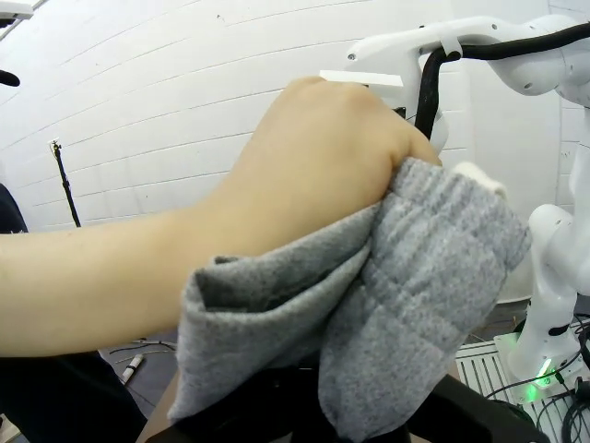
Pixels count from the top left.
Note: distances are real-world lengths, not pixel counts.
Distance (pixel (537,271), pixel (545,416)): 0.3m
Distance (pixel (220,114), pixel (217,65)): 0.3m
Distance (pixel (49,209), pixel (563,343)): 3.1m
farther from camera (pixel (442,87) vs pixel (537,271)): Pixel (442,87)
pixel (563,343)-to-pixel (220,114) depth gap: 1.2m
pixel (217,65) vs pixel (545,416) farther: Pixel (217,65)
